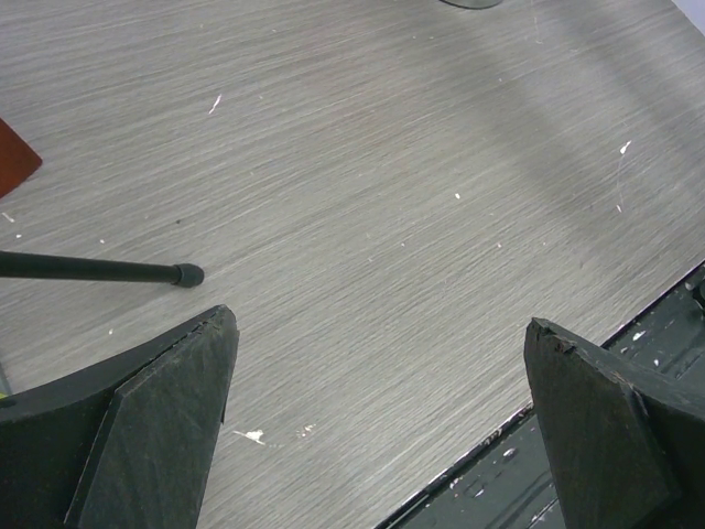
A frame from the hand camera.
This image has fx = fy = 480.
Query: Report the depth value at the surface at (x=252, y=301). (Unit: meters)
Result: 0.382 meters.
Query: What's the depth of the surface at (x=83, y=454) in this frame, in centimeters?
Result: 7.6 centimeters.
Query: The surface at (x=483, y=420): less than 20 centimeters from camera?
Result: No.
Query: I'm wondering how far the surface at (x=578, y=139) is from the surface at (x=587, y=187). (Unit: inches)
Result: 2.5 inches.
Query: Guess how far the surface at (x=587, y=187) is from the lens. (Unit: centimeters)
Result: 49.0 centimeters.
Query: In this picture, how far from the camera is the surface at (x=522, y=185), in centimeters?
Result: 47.5 centimeters.
